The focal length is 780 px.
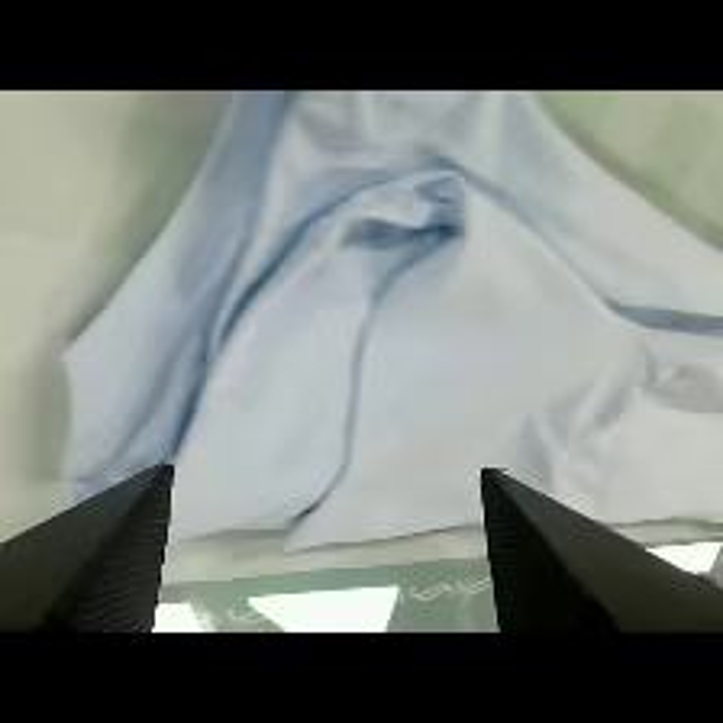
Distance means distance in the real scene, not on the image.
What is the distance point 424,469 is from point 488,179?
13.1 centimetres

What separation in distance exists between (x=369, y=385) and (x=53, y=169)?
0.485 feet

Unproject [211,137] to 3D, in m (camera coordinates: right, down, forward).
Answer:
(-0.039, -0.075, 0.244)

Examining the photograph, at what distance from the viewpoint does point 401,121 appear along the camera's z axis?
10.67 inches

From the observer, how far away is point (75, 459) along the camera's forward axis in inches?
10.14

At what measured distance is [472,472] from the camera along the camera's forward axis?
0.373m

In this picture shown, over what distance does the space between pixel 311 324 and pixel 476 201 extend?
8.3 centimetres

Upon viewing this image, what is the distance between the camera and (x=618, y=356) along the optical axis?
405mm

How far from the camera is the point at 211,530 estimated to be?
11.75 inches

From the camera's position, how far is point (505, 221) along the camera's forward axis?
0.320 meters

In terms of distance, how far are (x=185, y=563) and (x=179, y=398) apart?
70 mm

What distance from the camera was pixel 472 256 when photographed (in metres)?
0.319

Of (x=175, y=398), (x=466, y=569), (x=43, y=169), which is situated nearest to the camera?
(x=43, y=169)

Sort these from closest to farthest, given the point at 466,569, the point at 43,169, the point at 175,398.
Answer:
the point at 43,169 → the point at 175,398 → the point at 466,569

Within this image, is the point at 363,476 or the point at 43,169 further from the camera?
the point at 363,476

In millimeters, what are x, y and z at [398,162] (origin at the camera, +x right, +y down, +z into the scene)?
(22, -76, 279)

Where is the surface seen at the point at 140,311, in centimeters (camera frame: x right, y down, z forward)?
(-6.3, -2.0, 24.8)

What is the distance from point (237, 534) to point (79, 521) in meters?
0.217

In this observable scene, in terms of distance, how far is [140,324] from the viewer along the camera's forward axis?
250mm

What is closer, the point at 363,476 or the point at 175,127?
the point at 175,127

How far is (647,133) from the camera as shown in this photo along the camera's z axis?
0.348m

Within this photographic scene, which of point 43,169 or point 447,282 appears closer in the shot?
point 43,169

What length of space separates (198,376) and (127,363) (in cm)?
2.7
